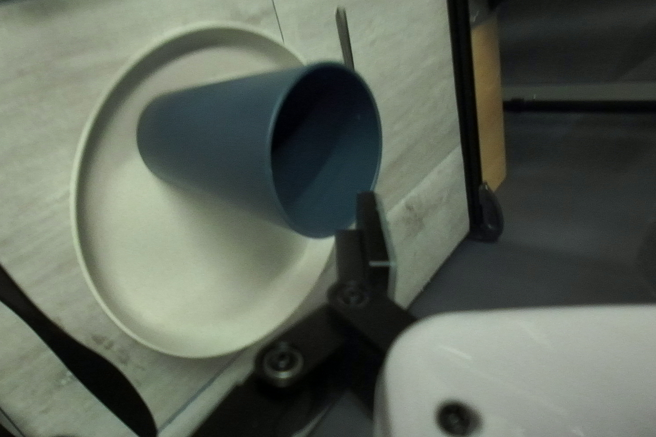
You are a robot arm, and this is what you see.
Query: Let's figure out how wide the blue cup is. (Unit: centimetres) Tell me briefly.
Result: Probably around 7.8 centimeters.
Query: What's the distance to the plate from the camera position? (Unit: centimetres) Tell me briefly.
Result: About 36.6 centimeters.
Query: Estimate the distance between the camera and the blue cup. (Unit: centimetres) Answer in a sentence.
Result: It's about 20.6 centimeters away.
